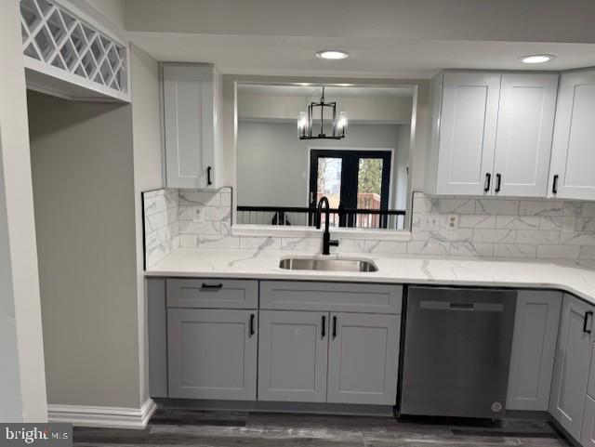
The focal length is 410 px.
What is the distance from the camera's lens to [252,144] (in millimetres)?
7500

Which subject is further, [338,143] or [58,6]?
[338,143]

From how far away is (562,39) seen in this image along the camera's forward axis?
1927mm

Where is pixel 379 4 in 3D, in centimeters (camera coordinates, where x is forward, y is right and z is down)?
(190, 38, -103)

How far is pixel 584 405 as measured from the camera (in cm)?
210

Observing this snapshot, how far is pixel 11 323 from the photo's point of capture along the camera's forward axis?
1.26m

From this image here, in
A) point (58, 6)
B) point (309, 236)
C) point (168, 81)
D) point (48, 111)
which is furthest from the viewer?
point (309, 236)

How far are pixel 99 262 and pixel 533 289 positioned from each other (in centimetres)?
239

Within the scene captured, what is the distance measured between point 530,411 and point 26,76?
3065 millimetres

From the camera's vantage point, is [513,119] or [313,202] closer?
[513,119]

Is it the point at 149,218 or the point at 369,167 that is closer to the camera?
the point at 149,218

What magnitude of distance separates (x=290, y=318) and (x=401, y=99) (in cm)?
421

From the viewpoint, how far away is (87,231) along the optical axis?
216 cm

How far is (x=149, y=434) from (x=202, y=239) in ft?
4.18

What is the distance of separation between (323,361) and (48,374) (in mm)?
1550

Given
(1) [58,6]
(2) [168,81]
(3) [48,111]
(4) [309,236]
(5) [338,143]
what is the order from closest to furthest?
1. (1) [58,6]
2. (3) [48,111]
3. (2) [168,81]
4. (4) [309,236]
5. (5) [338,143]

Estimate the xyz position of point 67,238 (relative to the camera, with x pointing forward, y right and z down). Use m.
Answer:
(2.17, -1.22, 0.08)

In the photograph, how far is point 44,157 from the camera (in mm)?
2105

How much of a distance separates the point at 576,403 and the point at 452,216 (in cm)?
130

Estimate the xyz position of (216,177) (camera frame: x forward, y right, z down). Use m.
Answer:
(2.62, -0.52, -0.29)

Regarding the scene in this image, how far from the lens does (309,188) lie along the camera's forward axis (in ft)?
24.7

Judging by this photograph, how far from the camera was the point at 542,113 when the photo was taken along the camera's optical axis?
2.50m

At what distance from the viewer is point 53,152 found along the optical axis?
210 cm
